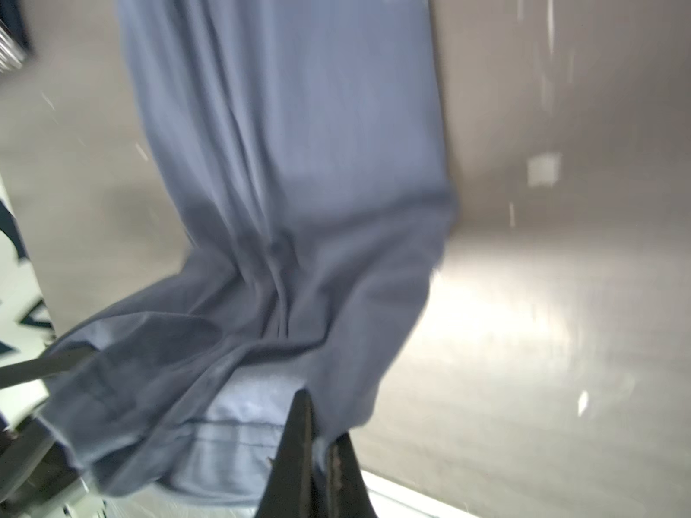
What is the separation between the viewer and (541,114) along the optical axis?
5.17 inches

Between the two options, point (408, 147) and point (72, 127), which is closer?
point (408, 147)

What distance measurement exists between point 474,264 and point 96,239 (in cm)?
46.0

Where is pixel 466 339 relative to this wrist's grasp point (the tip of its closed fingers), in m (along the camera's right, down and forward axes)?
(0.075, -0.006, 0.080)

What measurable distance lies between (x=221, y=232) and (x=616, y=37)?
0.777ft

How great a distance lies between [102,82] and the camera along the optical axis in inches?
11.02

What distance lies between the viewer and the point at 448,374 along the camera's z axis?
18.6 cm

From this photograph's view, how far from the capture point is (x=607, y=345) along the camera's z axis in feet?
0.467

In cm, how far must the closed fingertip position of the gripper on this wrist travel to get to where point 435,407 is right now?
12.9

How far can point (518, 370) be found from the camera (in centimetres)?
16.5

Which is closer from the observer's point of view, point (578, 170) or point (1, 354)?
point (578, 170)

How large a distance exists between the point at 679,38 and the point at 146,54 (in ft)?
0.958

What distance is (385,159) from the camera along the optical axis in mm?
160

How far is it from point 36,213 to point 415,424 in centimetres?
64.5

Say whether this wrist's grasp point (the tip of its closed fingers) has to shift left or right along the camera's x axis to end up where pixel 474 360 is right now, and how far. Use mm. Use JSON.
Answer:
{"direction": "right", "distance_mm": 80}

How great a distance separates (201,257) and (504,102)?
8.73 inches

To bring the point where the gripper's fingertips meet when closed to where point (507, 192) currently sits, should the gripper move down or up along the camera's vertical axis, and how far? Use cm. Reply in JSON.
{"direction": "up", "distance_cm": 8.2}

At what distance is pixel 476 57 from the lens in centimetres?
13.6

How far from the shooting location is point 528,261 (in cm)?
14.8

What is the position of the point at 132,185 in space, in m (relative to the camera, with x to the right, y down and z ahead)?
(-0.225, -0.073, 0.302)

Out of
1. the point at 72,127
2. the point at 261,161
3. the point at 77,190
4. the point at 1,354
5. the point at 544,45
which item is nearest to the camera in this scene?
the point at 544,45

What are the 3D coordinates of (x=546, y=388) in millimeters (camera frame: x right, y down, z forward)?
(109, 66, 160)

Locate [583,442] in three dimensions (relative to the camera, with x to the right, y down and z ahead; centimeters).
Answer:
(12.8, 9.2, 15.9)

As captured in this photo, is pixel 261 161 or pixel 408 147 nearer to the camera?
pixel 408 147

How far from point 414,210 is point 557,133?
0.069m

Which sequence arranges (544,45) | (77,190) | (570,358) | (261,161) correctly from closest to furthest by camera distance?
(544,45) → (570,358) → (261,161) → (77,190)

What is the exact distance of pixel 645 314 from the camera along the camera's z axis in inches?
5.22
